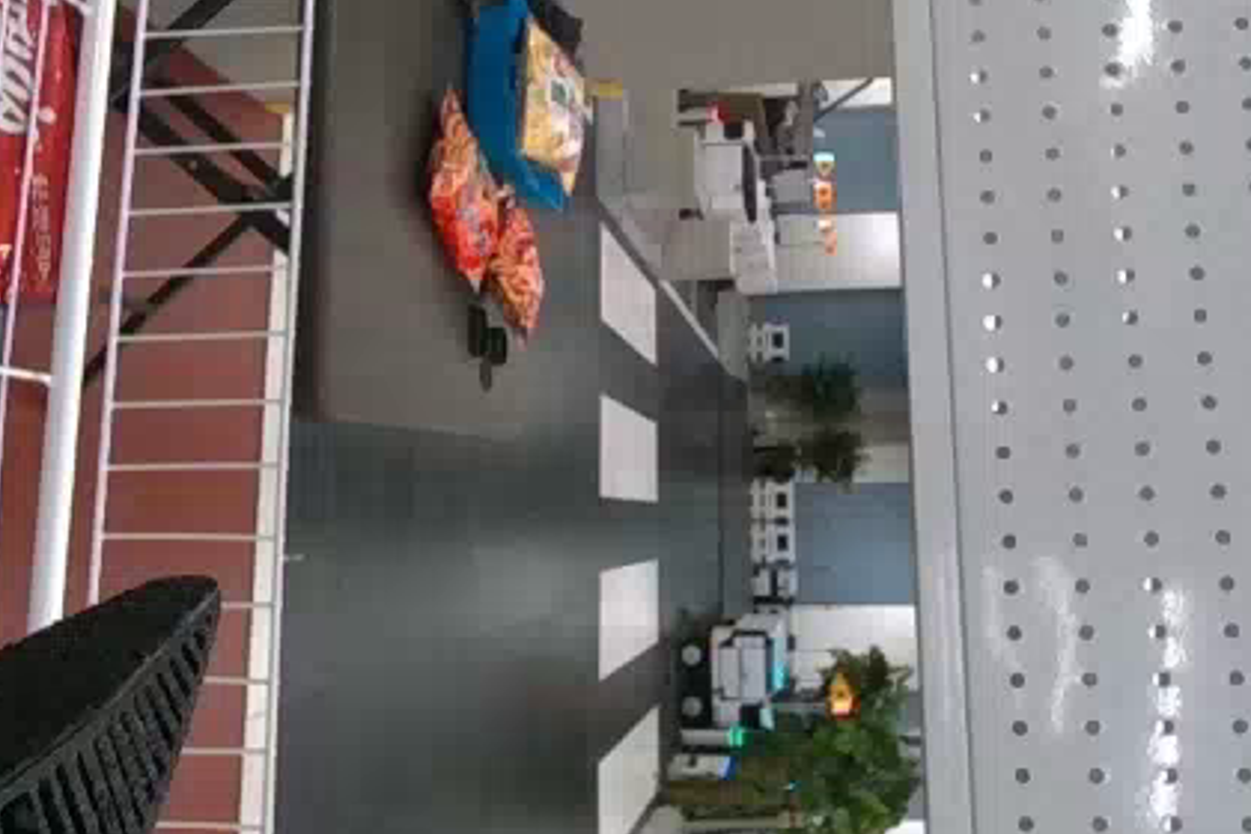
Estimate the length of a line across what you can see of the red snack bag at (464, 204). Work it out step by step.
True size ≈ 20.8 cm
Edges: (464, 114), (464, 275)
Apparent size = 275 − 114 = 161 px
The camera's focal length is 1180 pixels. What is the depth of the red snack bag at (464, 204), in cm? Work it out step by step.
Depth = focal length × true size / apparent size = 1180 × 20.8 / 161 = 152.4 cm
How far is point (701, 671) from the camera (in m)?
8.35
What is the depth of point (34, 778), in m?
0.11
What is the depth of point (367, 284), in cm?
124.2
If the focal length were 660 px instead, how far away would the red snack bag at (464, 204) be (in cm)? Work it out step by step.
Depth = focal length × true size / apparent size = 660 × 20.8 / 161 = 85.3 cm
